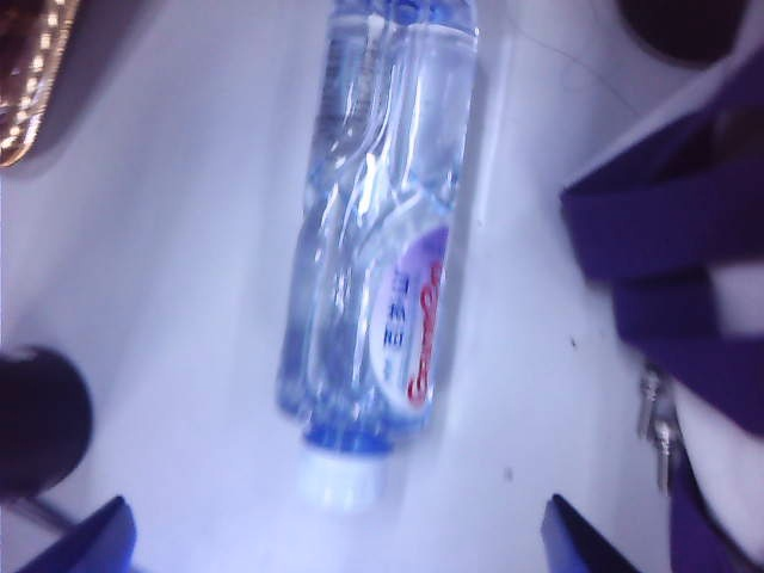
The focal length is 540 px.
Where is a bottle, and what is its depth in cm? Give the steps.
Location: (390, 125)
Edges: (298, 240), (442, 259)
Size in the image = sqrt((442 - 298)**2 + (259 - 240)**2) = 145 px
Physical size ~ 4.9 cm
Depth = focal length * physical size / size in the image = 540 * 4.9 / 145 = 18.2 cm
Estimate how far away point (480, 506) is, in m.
0.211
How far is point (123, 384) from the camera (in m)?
0.243
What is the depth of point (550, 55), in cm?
21.9
